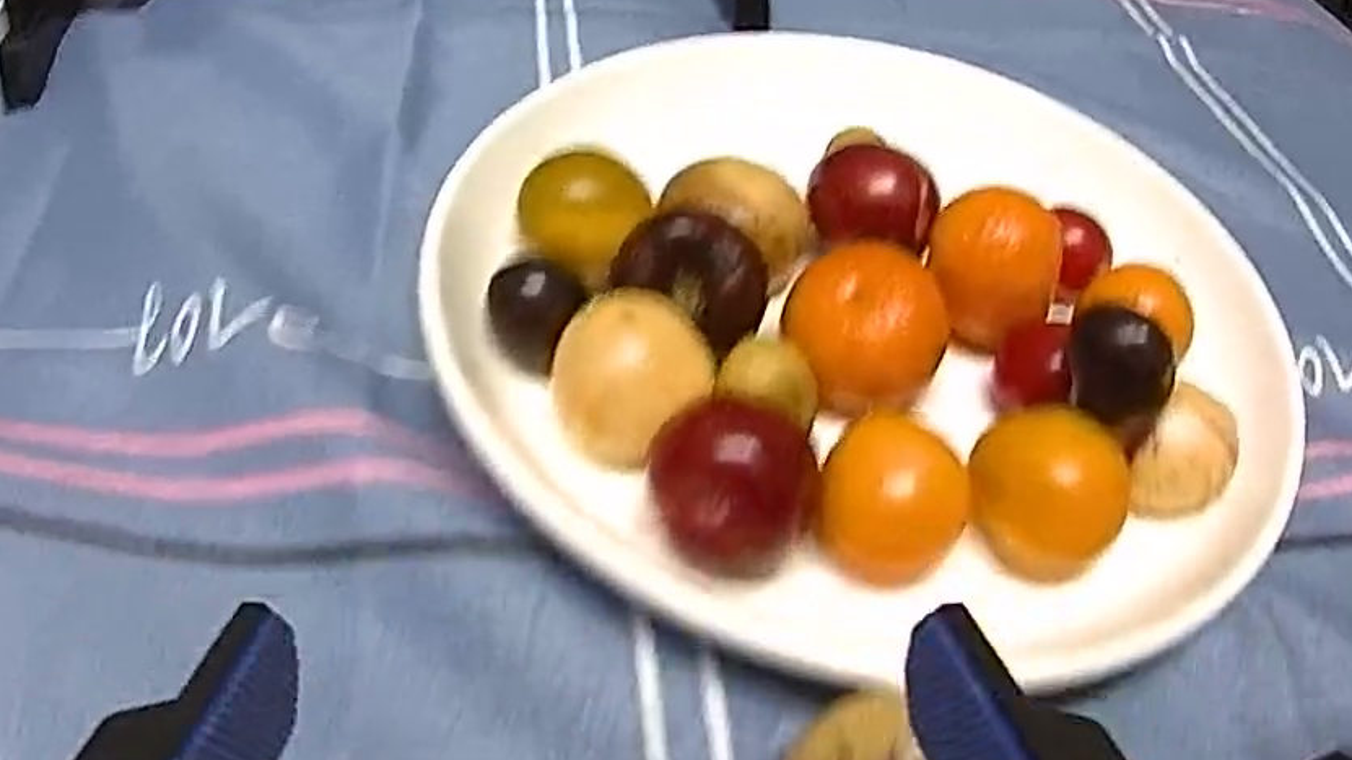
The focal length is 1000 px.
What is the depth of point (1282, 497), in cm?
20.8
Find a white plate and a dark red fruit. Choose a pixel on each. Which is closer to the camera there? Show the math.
White plate: pixel (737, 93), depth ≈ 34.7 cm
Dark red fruit: pixel (737, 474), depth ≈ 20.6 cm
Compare the depths: 20.6 < 34.7
Answer: dark red fruit
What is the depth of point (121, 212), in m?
0.318
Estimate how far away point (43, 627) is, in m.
0.207
